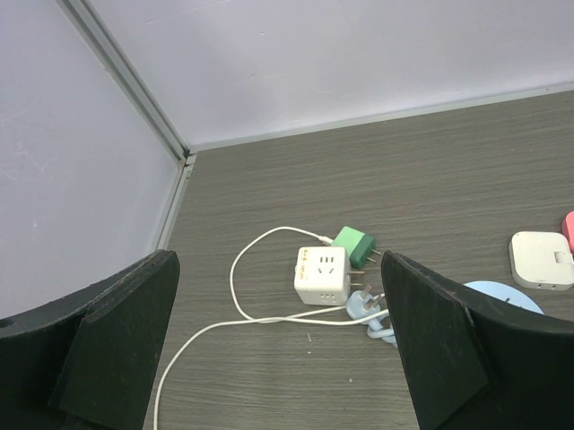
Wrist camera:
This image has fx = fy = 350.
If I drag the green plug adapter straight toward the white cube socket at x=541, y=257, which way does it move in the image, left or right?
right
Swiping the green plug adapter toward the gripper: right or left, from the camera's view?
left
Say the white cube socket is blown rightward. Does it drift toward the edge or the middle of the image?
the edge
